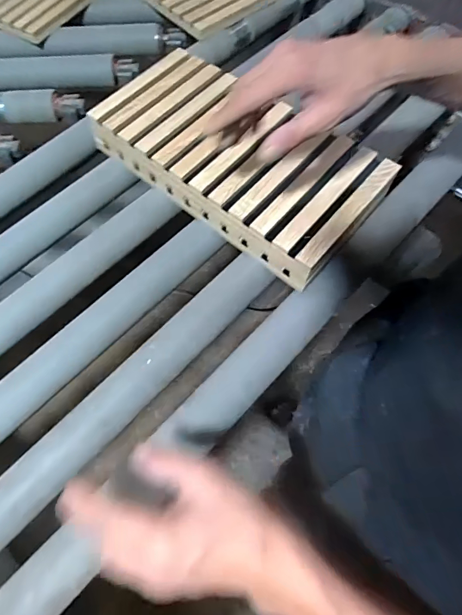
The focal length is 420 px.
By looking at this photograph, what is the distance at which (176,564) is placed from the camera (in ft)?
0.920

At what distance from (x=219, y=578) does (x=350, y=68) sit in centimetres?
37.8

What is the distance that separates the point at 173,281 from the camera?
21.11 inches

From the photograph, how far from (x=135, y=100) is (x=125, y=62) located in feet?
0.700

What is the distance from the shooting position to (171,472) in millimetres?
313

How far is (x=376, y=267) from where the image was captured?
537mm

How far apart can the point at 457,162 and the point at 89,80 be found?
23.73 inches

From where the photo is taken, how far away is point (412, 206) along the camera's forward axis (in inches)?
22.95

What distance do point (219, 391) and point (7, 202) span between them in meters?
0.414

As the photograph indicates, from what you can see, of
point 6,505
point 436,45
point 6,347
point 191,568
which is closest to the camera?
point 191,568

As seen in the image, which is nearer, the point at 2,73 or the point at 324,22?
the point at 2,73

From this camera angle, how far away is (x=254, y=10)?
0.704m

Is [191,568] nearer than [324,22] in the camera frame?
Yes

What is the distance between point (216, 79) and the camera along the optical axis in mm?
559

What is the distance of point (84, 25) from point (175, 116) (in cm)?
36.4

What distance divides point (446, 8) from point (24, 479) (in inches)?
72.43

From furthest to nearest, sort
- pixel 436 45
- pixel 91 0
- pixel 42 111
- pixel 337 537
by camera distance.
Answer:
pixel 91 0 → pixel 42 111 → pixel 337 537 → pixel 436 45

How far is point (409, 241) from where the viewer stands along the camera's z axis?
0.566 meters

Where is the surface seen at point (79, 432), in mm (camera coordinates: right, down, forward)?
(-165, 131, 444)

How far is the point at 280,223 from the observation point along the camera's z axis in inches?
18.49

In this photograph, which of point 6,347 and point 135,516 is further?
point 6,347

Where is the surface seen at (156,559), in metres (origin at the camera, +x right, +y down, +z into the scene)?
(-0.050, 0.159, 0.280)

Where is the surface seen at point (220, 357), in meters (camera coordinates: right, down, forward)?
(-0.017, 0.054, 0.487)
